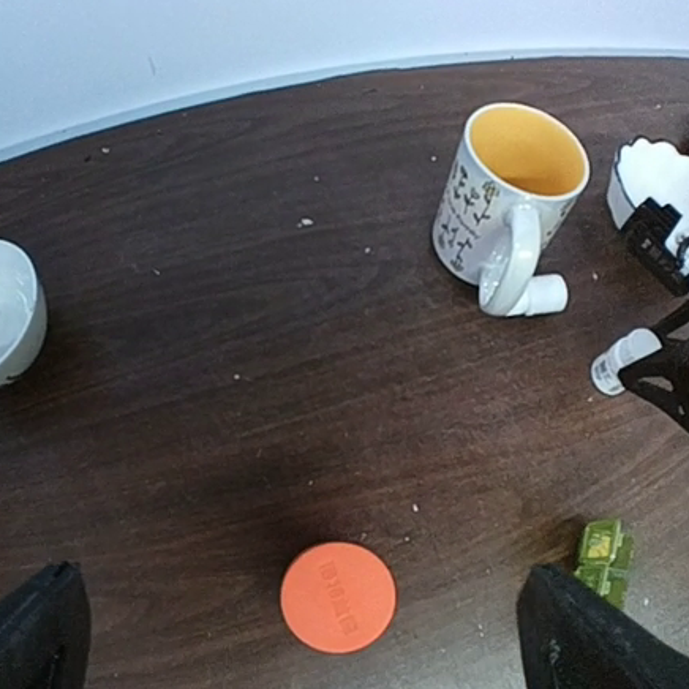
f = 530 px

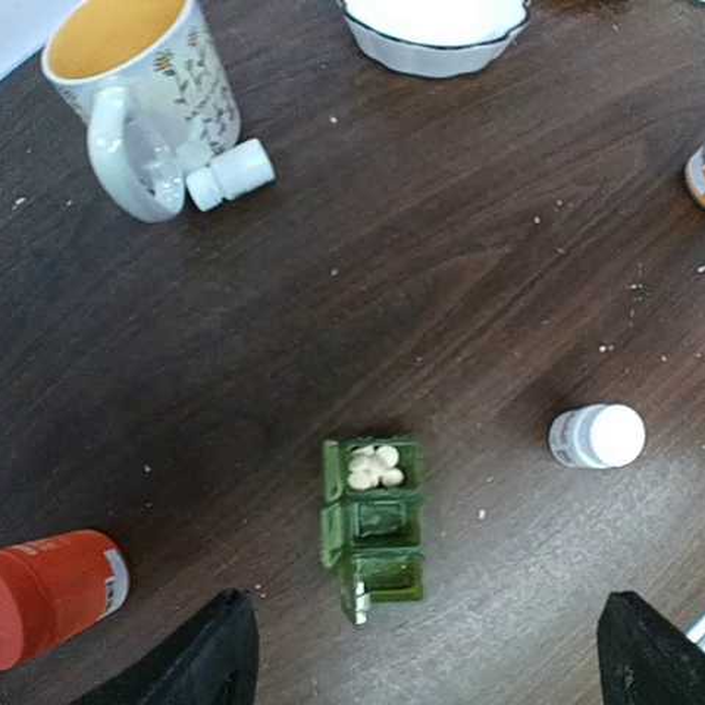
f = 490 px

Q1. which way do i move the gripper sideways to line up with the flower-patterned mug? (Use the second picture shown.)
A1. left

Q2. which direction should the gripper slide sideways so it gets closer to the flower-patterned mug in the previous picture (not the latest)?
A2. right

